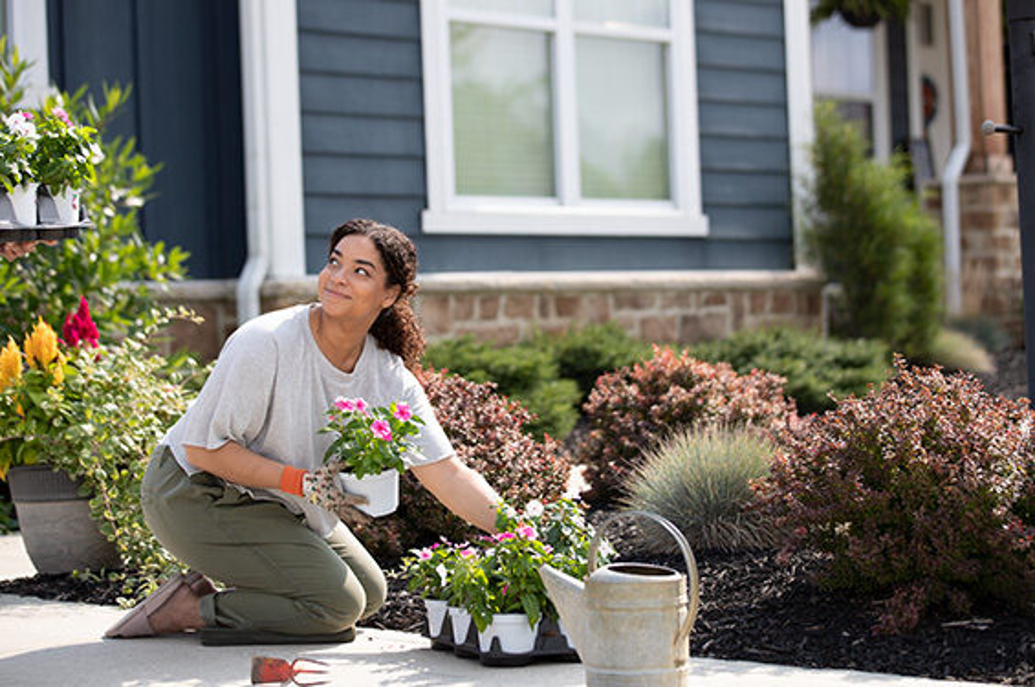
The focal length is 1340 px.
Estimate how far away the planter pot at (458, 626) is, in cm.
378.1
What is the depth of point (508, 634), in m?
3.705
